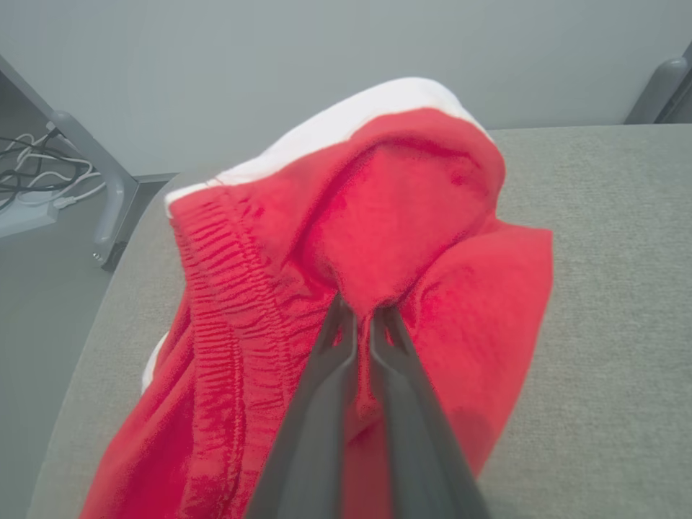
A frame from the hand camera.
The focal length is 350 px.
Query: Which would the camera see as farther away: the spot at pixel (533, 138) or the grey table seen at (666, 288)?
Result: The spot at pixel (533, 138).
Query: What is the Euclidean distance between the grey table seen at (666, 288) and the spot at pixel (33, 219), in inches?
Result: 43.8 in.
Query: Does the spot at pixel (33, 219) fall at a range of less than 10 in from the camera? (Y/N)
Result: N.
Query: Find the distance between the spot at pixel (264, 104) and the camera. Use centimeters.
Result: 56.9 cm.
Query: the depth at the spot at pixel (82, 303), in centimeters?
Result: 71.9 cm.
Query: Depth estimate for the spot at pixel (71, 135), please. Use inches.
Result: 25.6 in.
